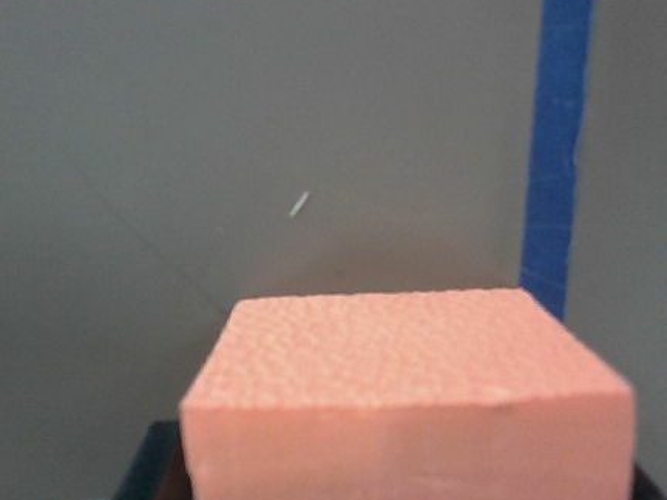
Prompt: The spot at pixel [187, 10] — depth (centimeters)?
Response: Estimated at 14.0 cm.

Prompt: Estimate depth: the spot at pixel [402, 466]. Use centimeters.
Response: I'd estimate 9.3 cm.

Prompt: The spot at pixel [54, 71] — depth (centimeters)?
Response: Approximately 14.2 cm.

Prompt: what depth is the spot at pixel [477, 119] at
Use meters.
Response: Depth: 0.144 m.

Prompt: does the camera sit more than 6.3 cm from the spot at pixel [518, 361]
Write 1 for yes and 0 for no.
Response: 1

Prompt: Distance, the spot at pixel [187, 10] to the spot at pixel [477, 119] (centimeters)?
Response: Best guess: 6.0 cm.

